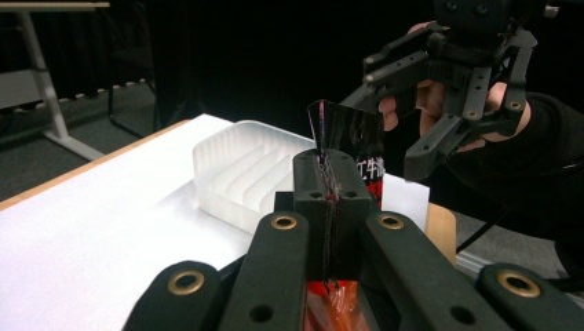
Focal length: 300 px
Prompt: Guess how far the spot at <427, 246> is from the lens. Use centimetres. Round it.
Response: 6cm.

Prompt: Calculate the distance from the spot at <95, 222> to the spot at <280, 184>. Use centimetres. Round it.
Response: 24cm.

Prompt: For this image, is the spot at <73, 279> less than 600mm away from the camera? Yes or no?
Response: Yes.

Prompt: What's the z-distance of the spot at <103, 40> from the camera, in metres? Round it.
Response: 2.03m.

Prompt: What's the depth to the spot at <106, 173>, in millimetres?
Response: 462mm.

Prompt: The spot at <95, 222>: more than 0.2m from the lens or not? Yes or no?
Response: Yes.

